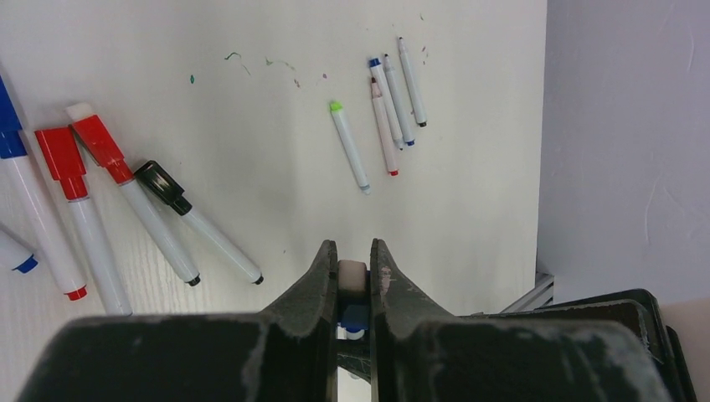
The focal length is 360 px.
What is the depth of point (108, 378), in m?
0.031
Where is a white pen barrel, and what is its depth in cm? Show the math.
Position in the image: (171, 247)
Edge pixels: (127, 182), (193, 280)
Size in the image = √((193 − 127)² + (280 − 182)²) = 118 px
Actual size ≈ 6.6 cm
Depth = focal length × actual size / size in the image = 360 × 6.6 / 118 = 20.1 cm
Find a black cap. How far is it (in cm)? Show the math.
Position in the image: (154, 177)
Edge pixels: (142, 166), (187, 211)
Size in the image = √((187 − 142)² + (211 − 166)²) = 64 px
Actual size ≈ 3.4 cm
Depth = focal length × actual size / size in the image = 360 × 3.4 / 64 = 19.1 cm
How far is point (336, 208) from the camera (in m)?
0.296
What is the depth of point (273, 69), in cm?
24.7
